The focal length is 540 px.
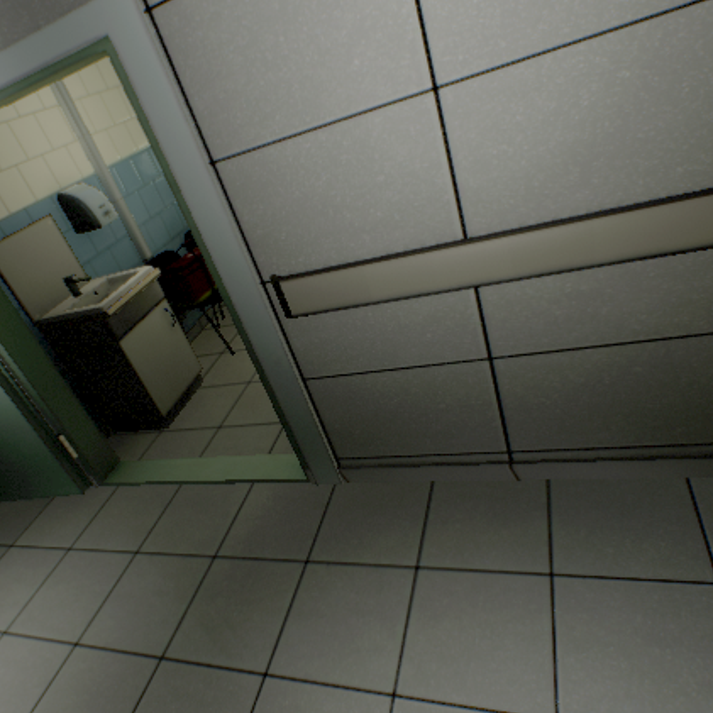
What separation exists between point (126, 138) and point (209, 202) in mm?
3048

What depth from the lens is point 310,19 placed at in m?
1.63

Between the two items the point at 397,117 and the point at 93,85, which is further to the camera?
the point at 93,85

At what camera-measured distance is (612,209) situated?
67.5 inches

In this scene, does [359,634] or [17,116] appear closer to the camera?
[359,634]

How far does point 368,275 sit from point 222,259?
0.60m

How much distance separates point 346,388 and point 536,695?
51.1 inches

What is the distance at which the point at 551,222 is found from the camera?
5.80ft

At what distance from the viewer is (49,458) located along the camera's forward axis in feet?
10.3

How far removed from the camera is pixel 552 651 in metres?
1.79

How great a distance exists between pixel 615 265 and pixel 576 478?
0.96 metres

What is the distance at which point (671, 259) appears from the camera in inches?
70.5

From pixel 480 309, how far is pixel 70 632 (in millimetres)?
2334

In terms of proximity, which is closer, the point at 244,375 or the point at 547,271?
the point at 547,271

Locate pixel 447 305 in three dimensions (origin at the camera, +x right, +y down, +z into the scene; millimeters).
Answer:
(331, -185, 2058)

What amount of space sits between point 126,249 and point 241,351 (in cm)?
123

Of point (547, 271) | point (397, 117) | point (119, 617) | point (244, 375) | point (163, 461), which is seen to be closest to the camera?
point (397, 117)

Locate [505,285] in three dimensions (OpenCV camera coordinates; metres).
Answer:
(0.51, -0.25, 1.96)

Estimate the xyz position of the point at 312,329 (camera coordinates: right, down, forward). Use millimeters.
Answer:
(-193, -110, 2266)

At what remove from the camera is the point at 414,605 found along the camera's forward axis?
2.05m

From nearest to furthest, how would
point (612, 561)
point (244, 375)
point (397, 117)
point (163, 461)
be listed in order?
1. point (397, 117)
2. point (612, 561)
3. point (163, 461)
4. point (244, 375)

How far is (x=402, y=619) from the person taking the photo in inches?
79.4

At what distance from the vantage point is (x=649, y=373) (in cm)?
202
